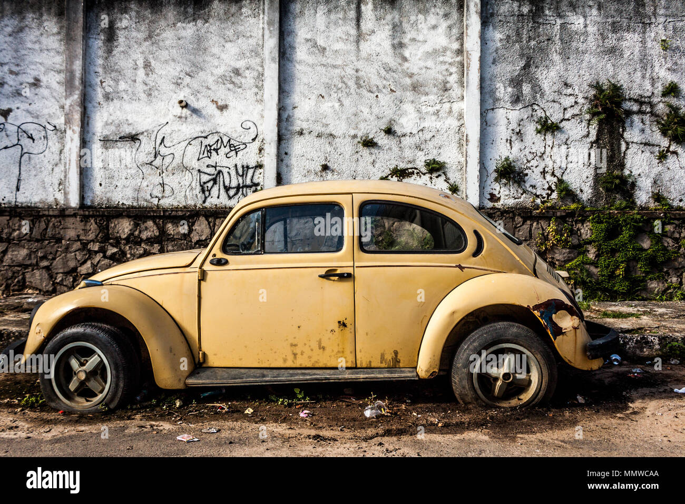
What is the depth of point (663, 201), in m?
7.375
